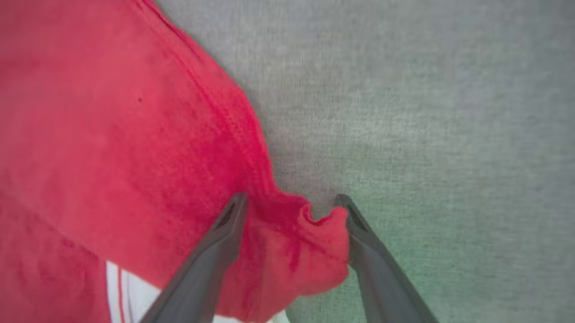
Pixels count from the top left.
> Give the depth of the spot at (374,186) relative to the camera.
9.8 centimeters.
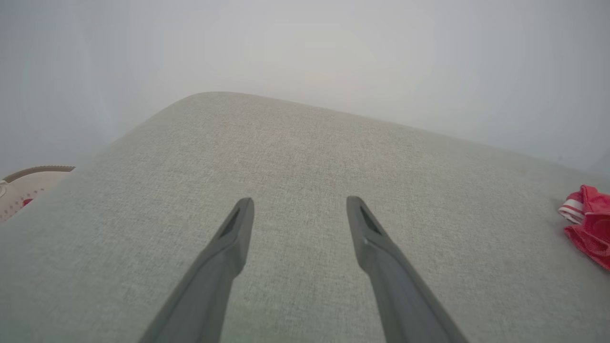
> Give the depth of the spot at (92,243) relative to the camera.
17.3 centimeters.
